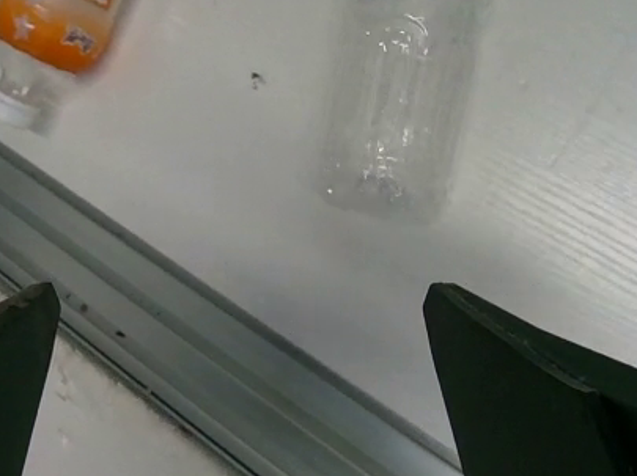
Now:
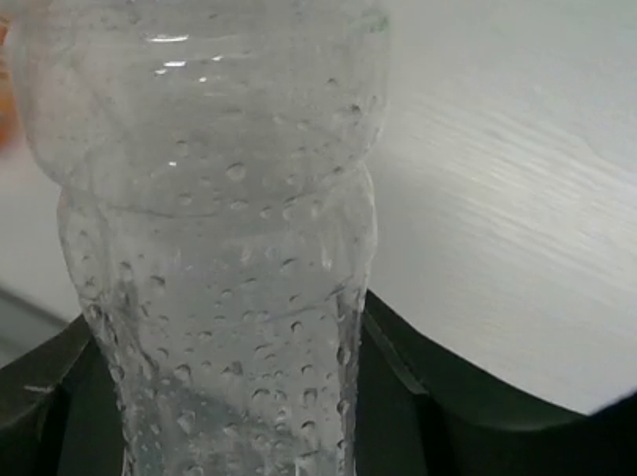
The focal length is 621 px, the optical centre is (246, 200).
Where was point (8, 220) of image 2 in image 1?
[90, 136]
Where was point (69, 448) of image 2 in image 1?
on the gripper
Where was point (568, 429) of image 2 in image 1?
on the gripper
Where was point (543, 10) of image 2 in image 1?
out of view
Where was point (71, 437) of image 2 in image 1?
on the gripper
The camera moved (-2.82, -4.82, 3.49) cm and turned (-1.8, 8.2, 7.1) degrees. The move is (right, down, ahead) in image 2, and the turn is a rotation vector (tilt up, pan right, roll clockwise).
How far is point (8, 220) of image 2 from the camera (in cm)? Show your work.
Match in image 1: (90, 136)
Lens distortion: small
Without the rotation = (90, 136) rotated by (1.8, -8.2, -7.1) degrees = (-18, 139)
Parallax in y = 139 - 220 = -81 px
Pixels from centre = 139 - 200 = -61 px
Depth = (focal length * move down - pixels from centre * move ahead) / parallax = (621 * (-4.82) - (-61) * 3.49) / (-81) = (-2993.22 - (-212.89)) / (-81) = -2780.33 / (-81) = 34.3 cm
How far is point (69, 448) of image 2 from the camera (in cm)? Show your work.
Match in image 1: it moves with the camera, so can't triangulate
Depth: about 8.3 cm
